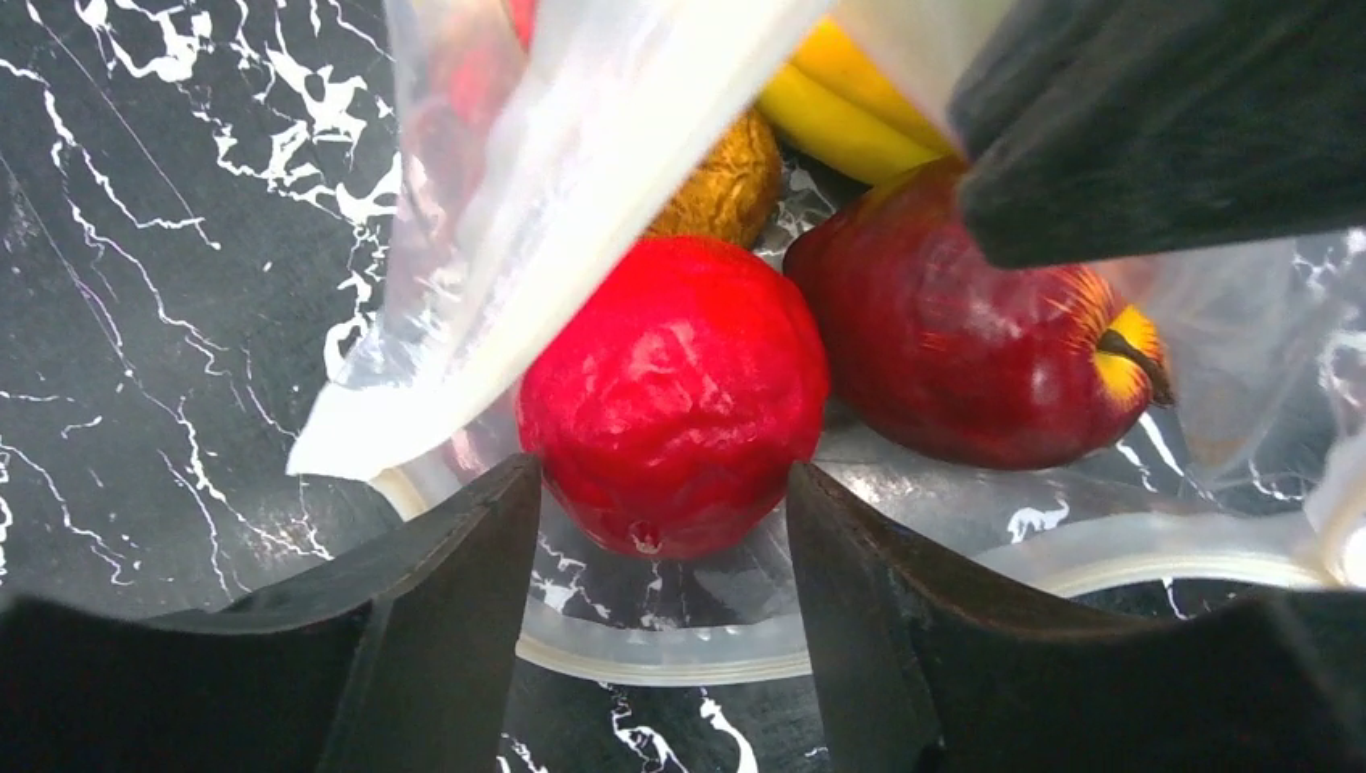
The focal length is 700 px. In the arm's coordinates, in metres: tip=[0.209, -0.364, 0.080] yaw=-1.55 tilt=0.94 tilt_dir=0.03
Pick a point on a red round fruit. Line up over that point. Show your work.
Red round fruit: pixel (670, 401)
Spot straight below the gripper: (659, 476)
Error right in the image: about 0.003 m
Error up in the image: about 0.016 m
Image right, in the arm's axes = (cos(yaw), sin(yaw)) = (cos(-1.55), sin(-1.55)) = (0.021, -1.000)
Image up, in the arm's axes = (-sin(yaw), cos(yaw)) = (1.000, 0.021)
Move = error right * image right + error up * image up = 0.003 * (0.021, -1.000) + 0.016 * (1.000, 0.021) = (0.016, -0.003) m
New position = tip + move = (0.209, -0.364) + (0.016, -0.003) = (0.225, -0.367) m
Distance to move = sqrt(0.016^2 + (-0.003)^2) = 0.016 m
Lined up before moving (within 0.02 m)? 0.016 < 0.02, so yes
